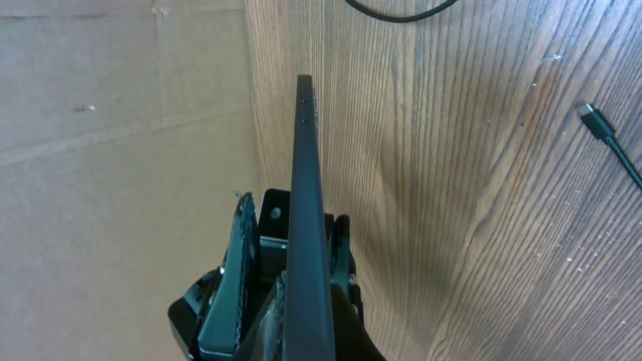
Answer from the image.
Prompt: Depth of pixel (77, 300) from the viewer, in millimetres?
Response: 460 millimetres

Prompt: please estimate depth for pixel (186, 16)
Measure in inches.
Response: 16.5 inches

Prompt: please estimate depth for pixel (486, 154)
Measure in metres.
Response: 0.301 metres

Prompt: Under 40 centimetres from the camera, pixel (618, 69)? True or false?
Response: True

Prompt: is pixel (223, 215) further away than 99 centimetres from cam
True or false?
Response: False

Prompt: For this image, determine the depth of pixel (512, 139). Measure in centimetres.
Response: 28.0 centimetres

